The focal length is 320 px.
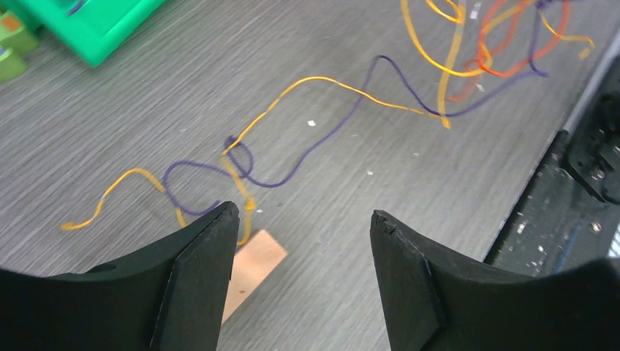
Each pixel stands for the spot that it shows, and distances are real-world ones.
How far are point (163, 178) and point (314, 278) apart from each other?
0.414 feet

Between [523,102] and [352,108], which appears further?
[523,102]

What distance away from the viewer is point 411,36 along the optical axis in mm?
301

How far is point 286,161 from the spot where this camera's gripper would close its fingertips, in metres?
0.097

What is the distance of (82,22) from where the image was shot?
175 mm

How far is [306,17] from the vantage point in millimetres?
270

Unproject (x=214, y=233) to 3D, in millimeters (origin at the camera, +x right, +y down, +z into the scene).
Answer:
(-34, 20, 112)

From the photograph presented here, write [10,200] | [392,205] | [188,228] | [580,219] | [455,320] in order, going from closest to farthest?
[455,320]
[188,228]
[10,200]
[392,205]
[580,219]

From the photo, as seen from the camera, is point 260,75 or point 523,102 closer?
point 260,75

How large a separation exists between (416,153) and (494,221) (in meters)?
0.098

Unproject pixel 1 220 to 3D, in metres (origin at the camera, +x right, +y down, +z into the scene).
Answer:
(-0.179, 0.026, 0.182)

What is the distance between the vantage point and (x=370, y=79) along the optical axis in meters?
0.277

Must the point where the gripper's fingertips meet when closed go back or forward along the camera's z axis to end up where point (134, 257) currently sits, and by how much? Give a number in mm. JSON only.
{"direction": "back", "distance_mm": 64}

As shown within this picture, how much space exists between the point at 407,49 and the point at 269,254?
226 mm

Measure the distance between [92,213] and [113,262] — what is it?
14.4 centimetres

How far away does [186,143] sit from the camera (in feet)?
0.726

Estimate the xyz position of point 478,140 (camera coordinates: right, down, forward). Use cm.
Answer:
(16.1, -3.5, 30.1)

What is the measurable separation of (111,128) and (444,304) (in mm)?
222

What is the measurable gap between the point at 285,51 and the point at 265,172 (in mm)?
103

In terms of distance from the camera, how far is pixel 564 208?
0.313 m

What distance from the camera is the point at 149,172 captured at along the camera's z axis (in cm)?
21.0

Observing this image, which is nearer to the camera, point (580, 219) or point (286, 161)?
point (286, 161)

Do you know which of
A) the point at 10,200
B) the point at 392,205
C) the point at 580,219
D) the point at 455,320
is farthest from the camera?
the point at 580,219

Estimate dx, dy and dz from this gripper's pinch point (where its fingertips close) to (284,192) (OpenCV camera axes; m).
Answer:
(-0.016, -0.006, 0.086)

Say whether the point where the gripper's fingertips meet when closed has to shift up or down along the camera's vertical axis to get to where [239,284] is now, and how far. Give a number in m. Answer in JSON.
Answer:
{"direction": "down", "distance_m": 0.050}

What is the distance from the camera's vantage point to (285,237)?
0.752 feet

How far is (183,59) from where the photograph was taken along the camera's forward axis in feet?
0.760
